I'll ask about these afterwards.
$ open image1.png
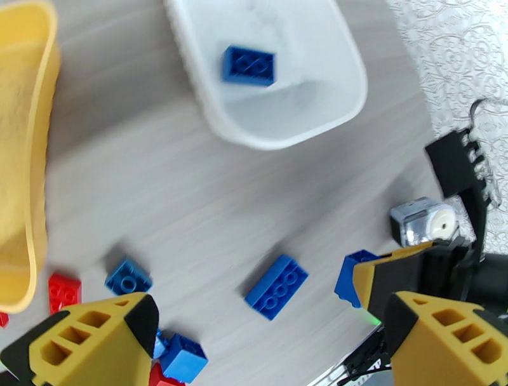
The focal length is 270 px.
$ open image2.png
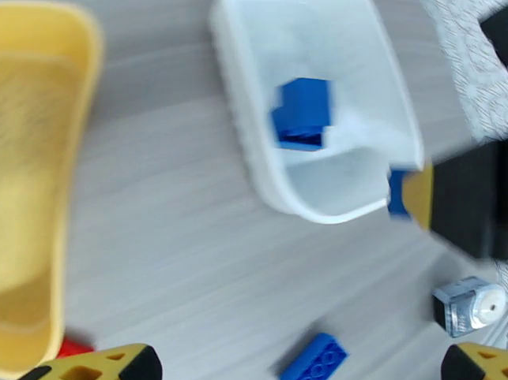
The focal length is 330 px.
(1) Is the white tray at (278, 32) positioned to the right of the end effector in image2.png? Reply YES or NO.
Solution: NO
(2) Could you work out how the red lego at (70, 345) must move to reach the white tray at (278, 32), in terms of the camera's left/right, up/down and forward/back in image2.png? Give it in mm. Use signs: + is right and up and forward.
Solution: (151, 282, 116)
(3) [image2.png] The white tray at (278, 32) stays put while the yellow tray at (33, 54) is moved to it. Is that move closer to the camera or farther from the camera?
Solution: farther
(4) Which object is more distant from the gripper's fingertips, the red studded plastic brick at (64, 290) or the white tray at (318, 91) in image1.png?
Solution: white tray
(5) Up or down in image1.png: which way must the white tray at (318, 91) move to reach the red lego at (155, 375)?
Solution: down
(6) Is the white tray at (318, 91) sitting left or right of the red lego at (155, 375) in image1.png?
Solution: right
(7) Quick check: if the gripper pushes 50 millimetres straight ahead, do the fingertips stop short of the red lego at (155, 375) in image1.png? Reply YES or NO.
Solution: NO
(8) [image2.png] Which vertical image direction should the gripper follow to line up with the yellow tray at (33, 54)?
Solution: up
